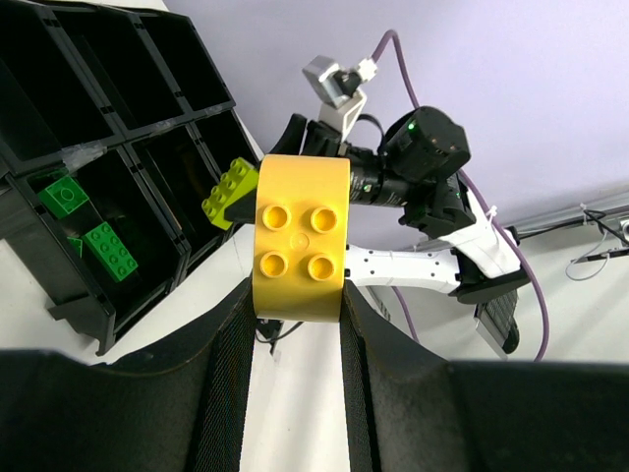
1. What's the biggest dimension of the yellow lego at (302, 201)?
Approximately 5.7 cm
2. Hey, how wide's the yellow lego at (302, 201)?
Approximately 3.0 cm
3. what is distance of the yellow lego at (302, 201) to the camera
Approximately 13.0 cm
